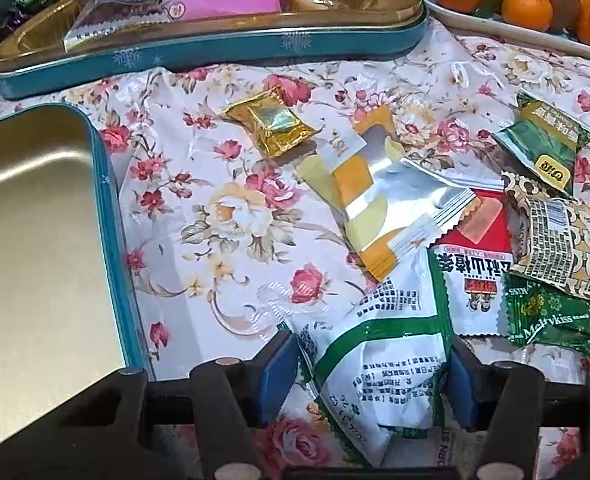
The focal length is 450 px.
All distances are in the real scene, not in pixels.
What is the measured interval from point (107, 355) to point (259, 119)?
0.424ft

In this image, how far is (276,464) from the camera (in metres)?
0.146

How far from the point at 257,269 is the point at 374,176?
0.206ft

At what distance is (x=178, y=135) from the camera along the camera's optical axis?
225 millimetres

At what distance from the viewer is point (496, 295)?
0.556 feet

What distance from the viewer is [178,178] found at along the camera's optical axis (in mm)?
213

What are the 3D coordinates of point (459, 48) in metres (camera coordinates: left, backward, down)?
(-0.105, -0.262, -0.129)

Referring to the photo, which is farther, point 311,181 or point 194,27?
point 194,27

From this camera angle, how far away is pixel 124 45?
23.0 cm

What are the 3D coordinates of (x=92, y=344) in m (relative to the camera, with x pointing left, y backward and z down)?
(0.085, -0.167, 0.042)

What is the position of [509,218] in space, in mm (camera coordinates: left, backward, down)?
(-103, -197, -11)

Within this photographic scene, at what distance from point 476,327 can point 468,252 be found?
0.032 m

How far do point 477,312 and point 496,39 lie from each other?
0.227 meters

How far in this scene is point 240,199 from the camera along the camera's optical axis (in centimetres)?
20.6

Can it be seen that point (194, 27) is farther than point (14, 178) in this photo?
Yes

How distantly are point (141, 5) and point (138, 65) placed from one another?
37 mm

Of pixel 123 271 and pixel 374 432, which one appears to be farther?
pixel 123 271

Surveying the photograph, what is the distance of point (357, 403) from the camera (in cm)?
13.5

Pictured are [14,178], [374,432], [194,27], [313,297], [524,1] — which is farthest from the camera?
[524,1]

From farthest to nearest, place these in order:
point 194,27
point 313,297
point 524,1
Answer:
point 524,1
point 194,27
point 313,297

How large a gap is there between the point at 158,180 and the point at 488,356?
0.171 meters

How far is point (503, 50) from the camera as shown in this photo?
0.882 ft

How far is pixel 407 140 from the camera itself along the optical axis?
0.752 ft
